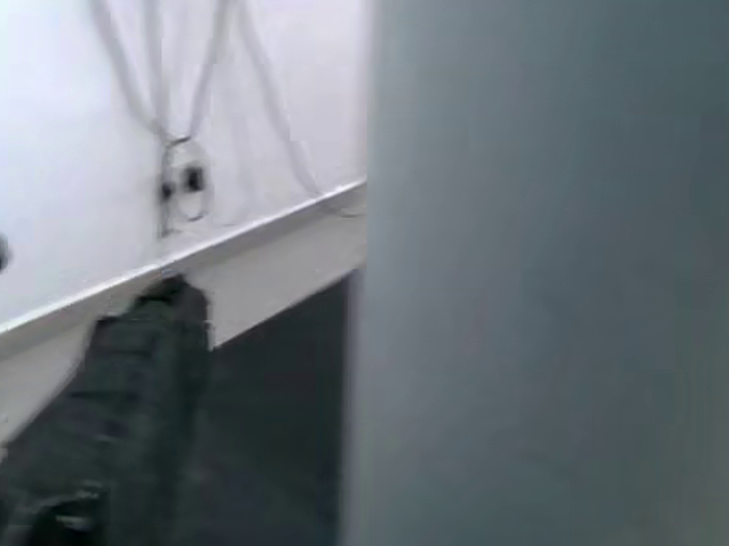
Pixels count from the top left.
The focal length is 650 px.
What depth does the camera see the point at 598,367 at? -> 8.3 cm
Depth of the point at 511,404 from the viewer? -> 8.8 cm
How far is the point at 710,305 from where the picture was taken? -> 7.6 cm
Checking: how far is the point at 511,404 from the point at 705,23? -> 5.1 cm
How far is the point at 617,349 to the point at 598,367? -> 0.3 cm
Need depth of the point at 728,244 from the camera. -> 7.4 cm
